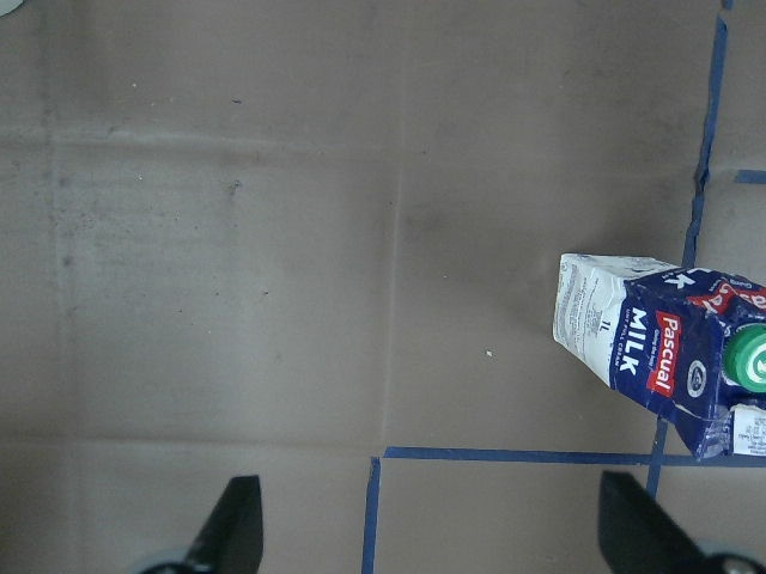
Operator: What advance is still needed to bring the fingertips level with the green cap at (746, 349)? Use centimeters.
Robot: About 10 centimeters along the axis.
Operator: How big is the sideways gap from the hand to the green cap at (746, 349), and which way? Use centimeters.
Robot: Roughly 15 centimeters right.
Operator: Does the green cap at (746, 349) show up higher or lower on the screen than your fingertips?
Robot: The green cap at (746, 349) is higher in the shot.
